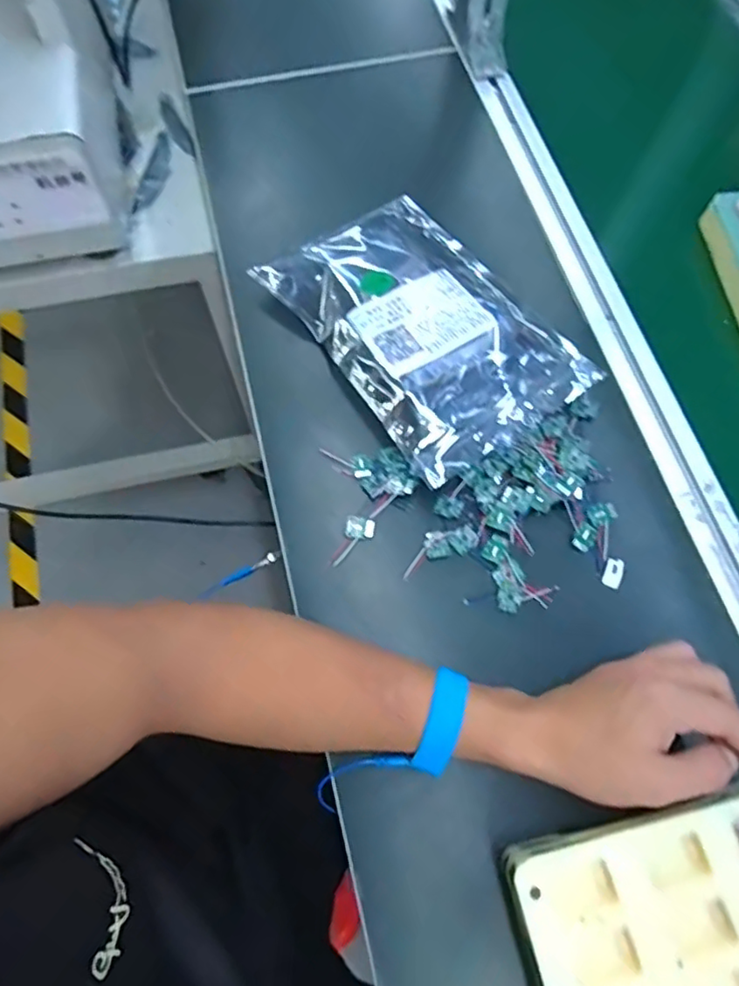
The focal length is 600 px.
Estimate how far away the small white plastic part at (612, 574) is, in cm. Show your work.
Edges: (618, 558), (609, 588)
Actual size ≈ 2.3 cm
Size in the image = sqrt((618 - 609)^2 + (588 - 558)^2) = 31 px
Depth = focal length * actual size / size in the image = 600 * 2.3 / 31 = 44.5 cm
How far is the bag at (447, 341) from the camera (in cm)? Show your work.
Edges: (339, 230), (518, 441)
Actual size ≈ 22.7 cm
Size in the image = sqrt((518 - 339)^2 + (441 - 230)^2) = 277 px
Depth = focal length * actual size / size in the image = 600 * 22.7 / 277 = 49.2 cm
